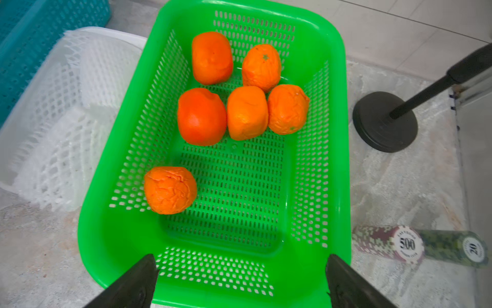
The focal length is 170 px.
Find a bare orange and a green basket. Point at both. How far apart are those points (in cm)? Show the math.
Bare orange: at (212, 63), depth: about 27.0 cm
Green basket: at (241, 251), depth: about 25.1 cm
Gap across the image: about 26.9 cm
Depth gap = 27.0 - 25.1 = 1.9 cm
Straight-line distance = sqrt(gap across the image^2 + depth gap^2) = sqrt(26.9^2 + 1.9^2) = 27.0 cm
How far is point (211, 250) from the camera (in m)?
0.241
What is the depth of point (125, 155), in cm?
19.1
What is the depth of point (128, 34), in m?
0.273
